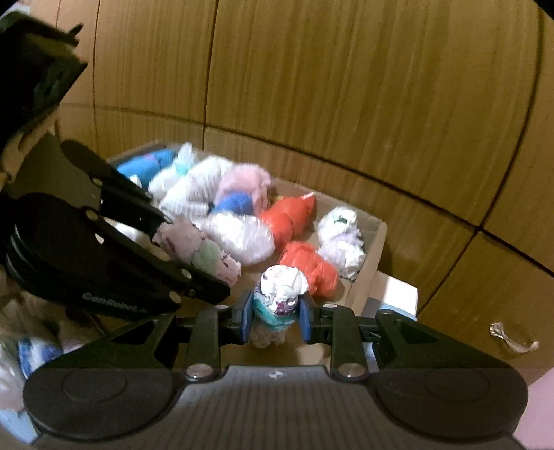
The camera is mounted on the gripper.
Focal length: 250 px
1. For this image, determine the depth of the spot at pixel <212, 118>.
27.7 cm
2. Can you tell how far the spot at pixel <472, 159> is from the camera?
18.1 cm
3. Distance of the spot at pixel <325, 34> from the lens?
18.3 cm
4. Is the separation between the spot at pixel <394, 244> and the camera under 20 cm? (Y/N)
N
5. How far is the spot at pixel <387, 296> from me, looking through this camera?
22.9 cm
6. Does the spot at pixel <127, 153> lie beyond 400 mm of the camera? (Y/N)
N
